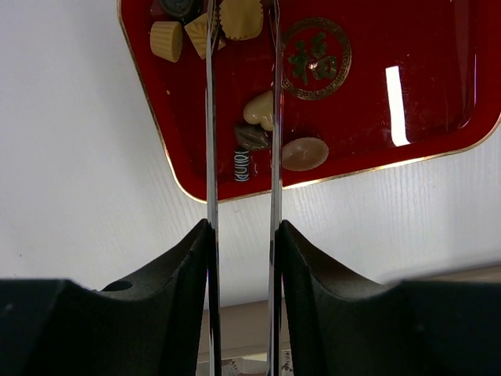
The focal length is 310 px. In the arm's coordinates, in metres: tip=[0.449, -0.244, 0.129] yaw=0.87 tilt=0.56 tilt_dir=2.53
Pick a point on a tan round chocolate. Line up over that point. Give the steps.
Tan round chocolate: at (241, 14)
Where the gripper would land: (252, 171)
Error right in the picture ≈ -0.006 m
Error up in the picture ≈ 0.108 m
Picture right, in the arm's axes = (cos(yaw), sin(yaw)) = (cos(0.87), sin(0.87)) = (0.645, 0.764)
Picture up, in the arm's axes = (-sin(yaw), cos(yaw)) = (-0.764, 0.645)
Move = error right × picture right + error up × picture up = -0.006 × (0.645, 0.764) + 0.108 × (-0.764, 0.645) = (-0.086, 0.065) m
Goal = tip + move = (0.449, -0.244) + (-0.086, 0.065) = (0.363, -0.179) m
Length of the move = √((-0.086)² + 0.065²) = 0.108 m
Lined up before the move (within 0.02 m)? 0.108 ≥ 0.02, so no
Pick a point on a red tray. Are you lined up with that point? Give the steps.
Red tray: at (391, 117)
Where the gripper would land: (252, 171)
Error right in the picture ≈ 0.104 m
Error up in the picture ≈ 0.044 m
Picture right, in the arm's axes = (cos(yaw), sin(yaw)) = (cos(0.87), sin(0.87)) = (0.645, 0.764)
Picture up, in the arm's axes = (-sin(yaw), cos(yaw)) = (-0.764, 0.645)
Move = error right × picture right + error up × picture up = 0.104 × (0.645, 0.764) + 0.044 × (-0.764, 0.645) = (0.033, 0.108) m
Goal = tip + move = (0.449, -0.244) + (0.033, 0.108) = (0.482, -0.136) m
Length of the move = √(0.033² + 0.108²) = 0.113 m
Lined up (within 0.02 m)? 0.113 ≥ 0.02, so no
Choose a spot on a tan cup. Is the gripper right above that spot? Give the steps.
Tan cup: at (166, 41)
Where the gripper would land: (252, 171)
Error right in the picture ≈ -0.057 m
Error up in the picture ≈ 0.094 m
Picture right, in the arm's axes = (cos(yaw), sin(yaw)) = (cos(0.87), sin(0.87)) = (0.645, 0.764)
Picture up, in the arm's axes = (-sin(yaw), cos(yaw)) = (-0.764, 0.645)
Move = error right × picture right + error up × picture up = -0.057 × (0.645, 0.764) + 0.094 × (-0.764, 0.645) = (-0.109, 0.017) m
Goal = tip + move = (0.449, -0.244) + (-0.109, 0.017) = (0.340, -0.227) m
Length of the move = √((-0.109)² + 0.017²) = 0.110 m
Lined up (within 0.02 m)? 0.110 ≥ 0.02, so no
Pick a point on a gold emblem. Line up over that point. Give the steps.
Gold emblem: at (317, 59)
Where the gripper would land: (252, 171)
Error right in the picture ≈ 0.046 m
Error up in the picture ≈ 0.083 m
Picture right, in the arm's axes = (cos(yaw), sin(yaw)) = (cos(0.87), sin(0.87)) = (0.645, 0.764)
Picture up, in the arm's axes = (-sin(yaw), cos(yaw)) = (-0.764, 0.645)
Move = error right × picture right + error up × picture up = 0.046 × (0.645, 0.764) + 0.083 × (-0.764, 0.645) = (-0.034, 0.089) m
Goal = tip + move = (0.449, -0.244) + (-0.034, 0.089) = (0.415, -0.155) m
Length of the move = √((-0.034)² + 0.089²) = 0.095 m
Lined up before the move (within 0.02 m)? 0.095 ≥ 0.02, so no
